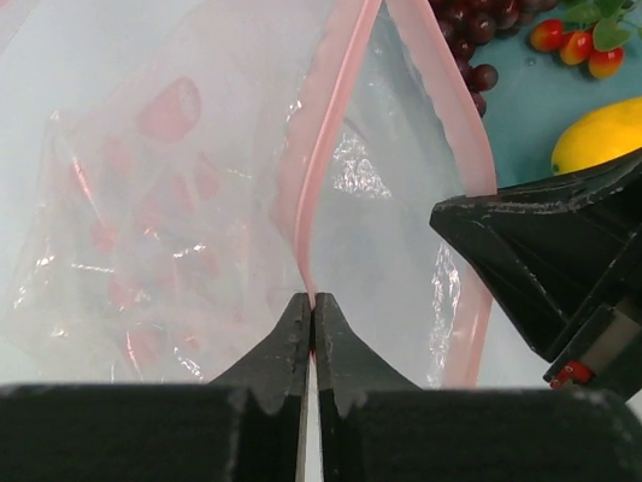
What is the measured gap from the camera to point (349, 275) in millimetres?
356

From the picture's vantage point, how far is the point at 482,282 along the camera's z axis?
0.23m

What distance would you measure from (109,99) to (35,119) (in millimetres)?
65

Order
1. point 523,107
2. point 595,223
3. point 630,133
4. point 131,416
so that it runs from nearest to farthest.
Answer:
point 131,416
point 595,223
point 630,133
point 523,107

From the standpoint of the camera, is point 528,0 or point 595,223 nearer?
point 595,223

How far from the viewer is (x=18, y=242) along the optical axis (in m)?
0.37

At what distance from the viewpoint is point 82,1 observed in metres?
0.43

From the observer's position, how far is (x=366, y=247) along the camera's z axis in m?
0.36

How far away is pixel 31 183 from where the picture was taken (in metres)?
0.38

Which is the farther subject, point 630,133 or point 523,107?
point 523,107

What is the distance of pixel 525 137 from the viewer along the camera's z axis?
0.38 meters

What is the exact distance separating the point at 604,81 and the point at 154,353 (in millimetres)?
419

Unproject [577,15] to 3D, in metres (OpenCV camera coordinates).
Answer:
(0.209, -0.184, 0.385)

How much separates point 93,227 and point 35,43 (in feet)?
0.61

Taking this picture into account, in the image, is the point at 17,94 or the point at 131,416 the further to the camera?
the point at 17,94

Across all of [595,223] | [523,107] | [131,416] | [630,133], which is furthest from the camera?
[523,107]

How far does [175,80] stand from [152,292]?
18.2cm

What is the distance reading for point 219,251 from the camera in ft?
1.16

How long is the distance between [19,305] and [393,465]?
1.329 feet

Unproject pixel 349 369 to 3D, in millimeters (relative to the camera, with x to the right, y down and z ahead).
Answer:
(5, 24, 87)

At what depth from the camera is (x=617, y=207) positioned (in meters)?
0.14

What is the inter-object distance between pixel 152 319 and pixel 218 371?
0.06 m

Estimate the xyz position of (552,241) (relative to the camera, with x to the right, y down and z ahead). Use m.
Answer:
(0.083, 0.000, 0.169)
